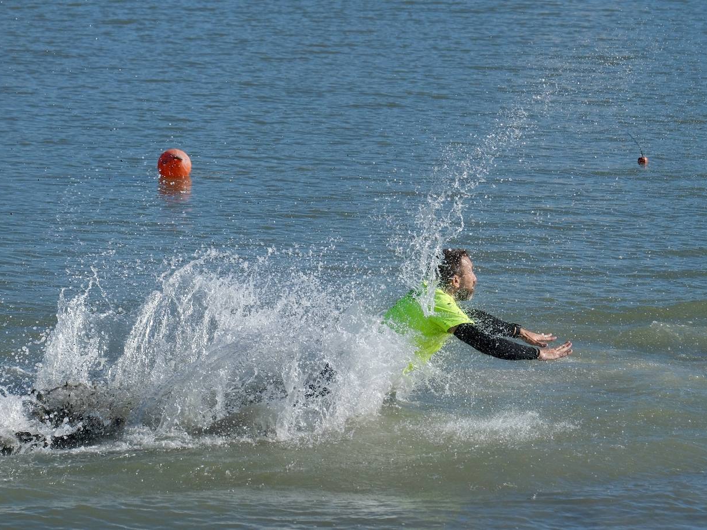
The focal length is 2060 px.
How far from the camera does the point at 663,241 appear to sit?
2682 cm

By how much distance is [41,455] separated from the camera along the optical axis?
15180mm

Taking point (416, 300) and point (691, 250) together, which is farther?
point (691, 250)

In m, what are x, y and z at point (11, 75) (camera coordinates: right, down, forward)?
(-7.31, -4.05, 43.92)

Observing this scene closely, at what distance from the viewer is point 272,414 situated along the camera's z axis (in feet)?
54.0

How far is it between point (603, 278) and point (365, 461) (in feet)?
31.2

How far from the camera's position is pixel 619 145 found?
35.7 m

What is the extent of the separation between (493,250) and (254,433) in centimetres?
1023

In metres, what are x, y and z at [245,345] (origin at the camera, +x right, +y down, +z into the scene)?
(-0.89, 0.66, 16.95)

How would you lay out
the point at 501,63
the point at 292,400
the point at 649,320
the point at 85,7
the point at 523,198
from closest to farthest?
the point at 292,400, the point at 649,320, the point at 523,198, the point at 501,63, the point at 85,7

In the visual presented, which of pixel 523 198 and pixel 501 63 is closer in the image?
pixel 523 198

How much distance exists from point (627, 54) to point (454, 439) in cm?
3301

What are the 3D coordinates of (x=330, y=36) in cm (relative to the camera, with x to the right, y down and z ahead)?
(-56, -567, 5100)

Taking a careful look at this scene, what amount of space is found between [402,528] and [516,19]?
42.4m

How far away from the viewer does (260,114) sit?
38958mm

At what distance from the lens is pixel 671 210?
96.2 ft

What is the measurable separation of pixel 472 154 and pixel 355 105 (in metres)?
6.14

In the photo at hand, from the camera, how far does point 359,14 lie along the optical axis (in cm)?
5553

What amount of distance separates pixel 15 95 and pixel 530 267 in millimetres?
18758

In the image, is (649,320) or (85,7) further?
(85,7)

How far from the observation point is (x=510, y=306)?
22.7 metres

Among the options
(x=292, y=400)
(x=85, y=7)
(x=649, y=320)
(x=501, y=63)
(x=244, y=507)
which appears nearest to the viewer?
(x=244, y=507)

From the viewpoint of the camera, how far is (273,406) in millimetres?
16465
